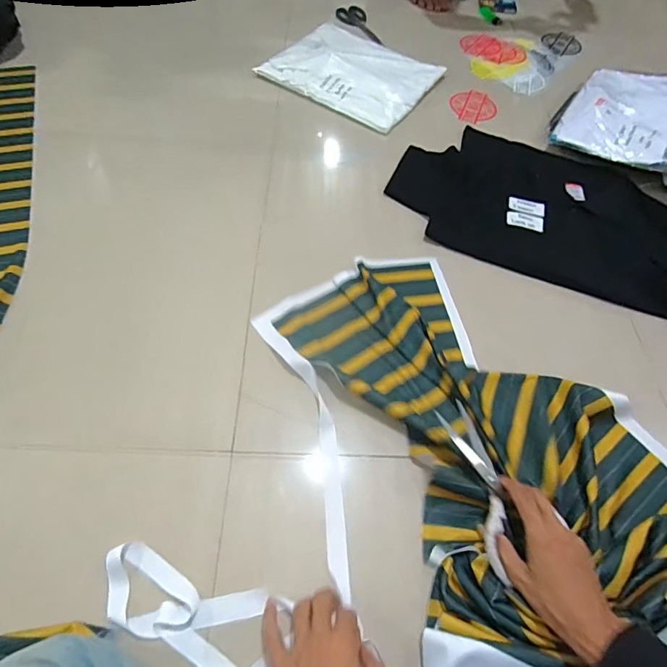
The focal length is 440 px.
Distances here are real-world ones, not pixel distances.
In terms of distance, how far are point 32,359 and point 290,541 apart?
1.388 ft

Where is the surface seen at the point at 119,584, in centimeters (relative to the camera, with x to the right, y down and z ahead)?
(-22.5, 26.4, 46.4)

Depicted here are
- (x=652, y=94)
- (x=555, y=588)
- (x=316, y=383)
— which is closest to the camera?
(x=555, y=588)

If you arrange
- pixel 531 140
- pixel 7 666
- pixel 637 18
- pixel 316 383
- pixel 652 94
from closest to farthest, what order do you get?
pixel 7 666, pixel 316 383, pixel 652 94, pixel 531 140, pixel 637 18

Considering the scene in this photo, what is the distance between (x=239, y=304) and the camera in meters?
0.67

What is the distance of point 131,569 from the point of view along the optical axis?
1.548ft

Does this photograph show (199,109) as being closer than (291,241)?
No

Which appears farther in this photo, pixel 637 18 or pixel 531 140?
pixel 637 18

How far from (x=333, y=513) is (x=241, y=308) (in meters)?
0.32

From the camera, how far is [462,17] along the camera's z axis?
3.836 ft

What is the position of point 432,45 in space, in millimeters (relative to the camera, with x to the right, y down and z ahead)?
(233, -679, 1040)

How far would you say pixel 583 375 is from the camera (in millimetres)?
695

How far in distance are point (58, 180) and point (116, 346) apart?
358 mm

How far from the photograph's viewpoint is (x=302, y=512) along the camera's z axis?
51.9 cm

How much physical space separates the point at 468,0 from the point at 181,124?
873 millimetres

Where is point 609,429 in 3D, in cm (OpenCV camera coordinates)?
(37.4, 13.0, 59.8)

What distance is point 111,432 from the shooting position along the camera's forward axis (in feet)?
1.87

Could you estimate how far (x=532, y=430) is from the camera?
22.81 inches

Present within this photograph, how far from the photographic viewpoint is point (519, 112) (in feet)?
3.33

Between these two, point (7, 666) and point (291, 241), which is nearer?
point (7, 666)

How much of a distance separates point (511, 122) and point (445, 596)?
98.0 cm

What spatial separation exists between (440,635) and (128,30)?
1.33 metres

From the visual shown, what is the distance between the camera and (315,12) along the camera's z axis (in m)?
1.18
